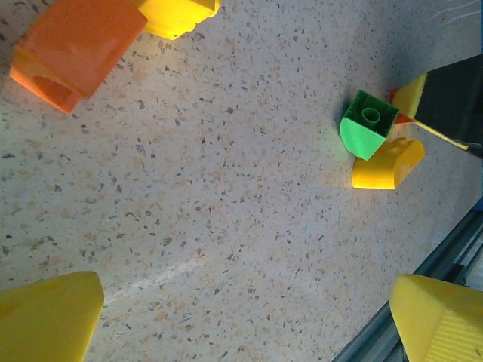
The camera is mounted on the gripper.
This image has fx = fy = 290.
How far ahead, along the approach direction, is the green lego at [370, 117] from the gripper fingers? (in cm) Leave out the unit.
14.0
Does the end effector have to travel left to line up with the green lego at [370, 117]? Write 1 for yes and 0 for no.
0
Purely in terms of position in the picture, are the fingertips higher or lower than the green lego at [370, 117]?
lower
